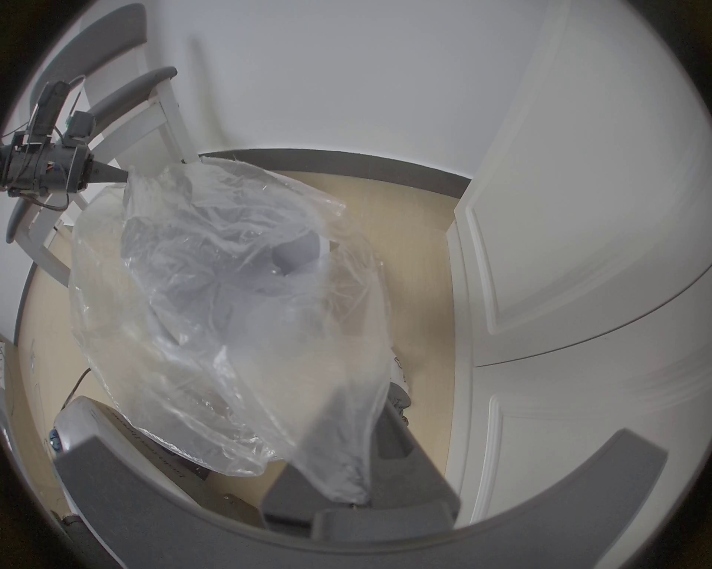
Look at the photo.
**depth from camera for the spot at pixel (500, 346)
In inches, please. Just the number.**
9.4

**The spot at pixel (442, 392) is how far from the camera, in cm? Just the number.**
34.8

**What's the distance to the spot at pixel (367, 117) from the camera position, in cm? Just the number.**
44.7

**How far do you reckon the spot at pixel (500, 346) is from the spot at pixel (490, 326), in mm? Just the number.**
42

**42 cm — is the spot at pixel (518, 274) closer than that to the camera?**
Yep.

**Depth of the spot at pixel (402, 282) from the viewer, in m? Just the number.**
0.458

